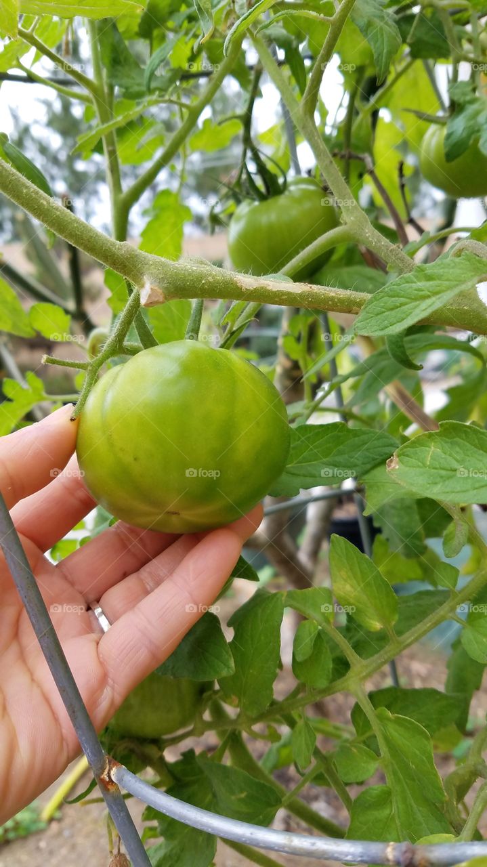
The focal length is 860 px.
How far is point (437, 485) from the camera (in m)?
0.27
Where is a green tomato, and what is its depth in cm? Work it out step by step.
Location: (182, 437)
Edge pixels: (78, 456), (286, 418)
Apparent size = sqrt((286 - 78)^2 + (456 - 418)^2) = 211 px
True size ≈ 7.5 cm
Depth = focal length * true size / apparent size = 860 * 7.5 / 211 = 30.6 cm
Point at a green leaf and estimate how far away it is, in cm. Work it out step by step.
Location: (330, 456)
Edge pixels: (273, 485), (390, 436)
Apparent size = sqrt((390 - 273)^2 + (485 - 436)^2) = 127 px
True size ≈ 5.2 cm
Depth = focal length * true size / apparent size = 860 * 5.2 / 127 = 35.2 cm
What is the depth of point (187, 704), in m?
0.39
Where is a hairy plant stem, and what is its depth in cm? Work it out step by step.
Location: (109, 135)
Edge pixels: (92, 21), (121, 239)
Apparent size = sqrt((121 - 92)^2 + (239 - 21)^2) = 220 px
True size ≈ 11.6 cm
Depth = focal length * true size / apparent size = 860 * 11.6 / 220 = 45.3 cm
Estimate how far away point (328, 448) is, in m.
0.36
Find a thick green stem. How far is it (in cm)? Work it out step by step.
Location: (332, 171)
Edge pixels: (254, 37), (399, 271)
Apparent size = sqrt((399 - 254)^2 + (271 - 37)^2) = 275 px
True size ≈ 11.4 cm
Depth = focal length * true size / apparent size = 860 * 11.4 / 275 = 35.7 cm
